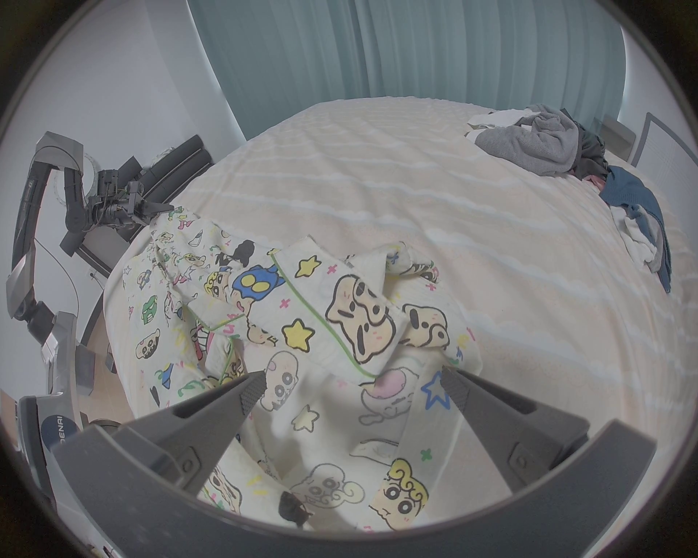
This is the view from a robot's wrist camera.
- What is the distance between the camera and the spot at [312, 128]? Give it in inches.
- 20.1 inches
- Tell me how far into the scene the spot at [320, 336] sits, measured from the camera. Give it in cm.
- 11.4 centimeters
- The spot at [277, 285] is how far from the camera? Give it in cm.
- 13.9 centimeters
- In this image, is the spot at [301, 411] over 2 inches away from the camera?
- yes
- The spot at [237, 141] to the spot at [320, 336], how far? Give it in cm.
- 256.5 centimeters
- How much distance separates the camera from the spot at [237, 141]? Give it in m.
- 1.660 meters
